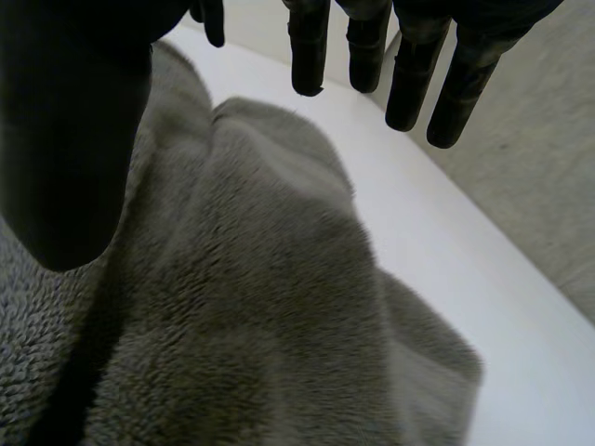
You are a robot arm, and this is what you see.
Please tell me the depth of point (553,279) as seen from the camera. Give it in inches.
Answer: 20.8
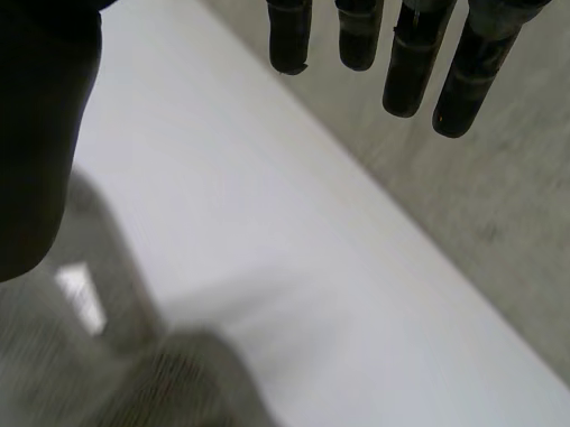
Please tell me the depth of point (442,221) as seen from the camera. Give it in inches.
Answer: 26.4
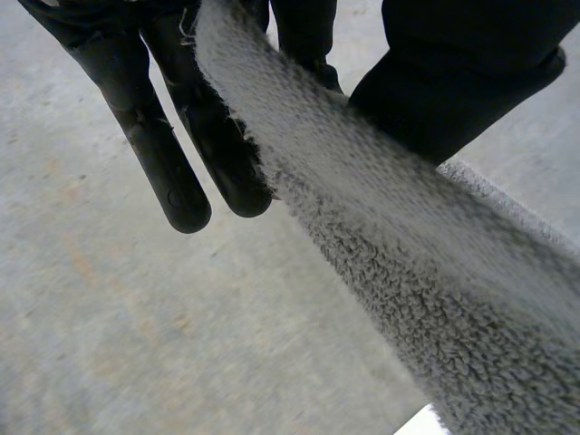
Please tell me the depth of point (310,334) as seen from the camera. Give it in inches.
Answer: 27.8
